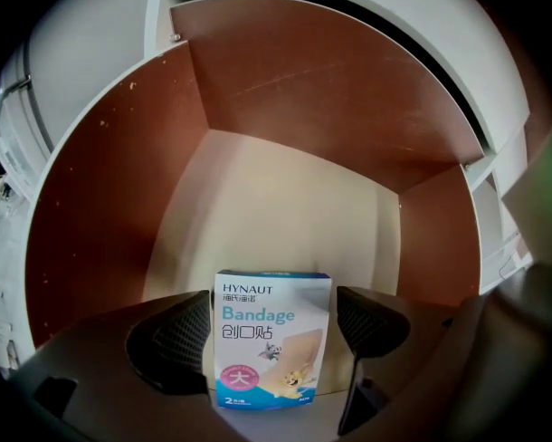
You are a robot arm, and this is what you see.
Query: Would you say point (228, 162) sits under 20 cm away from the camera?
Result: Yes.
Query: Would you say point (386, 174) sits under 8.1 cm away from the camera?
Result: No.
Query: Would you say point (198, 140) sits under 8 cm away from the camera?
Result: No.
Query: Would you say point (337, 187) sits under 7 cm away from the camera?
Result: No.
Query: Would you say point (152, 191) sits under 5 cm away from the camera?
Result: No.
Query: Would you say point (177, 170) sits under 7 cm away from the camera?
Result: No.
